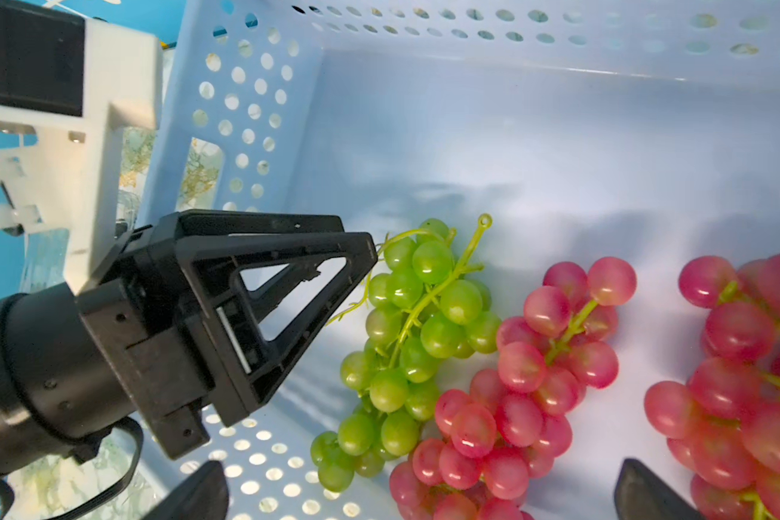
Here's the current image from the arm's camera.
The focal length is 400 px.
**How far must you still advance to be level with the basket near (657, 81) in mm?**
roughly 120 millimeters

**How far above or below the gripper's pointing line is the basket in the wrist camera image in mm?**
73 millimeters up

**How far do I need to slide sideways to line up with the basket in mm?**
102 millimeters right

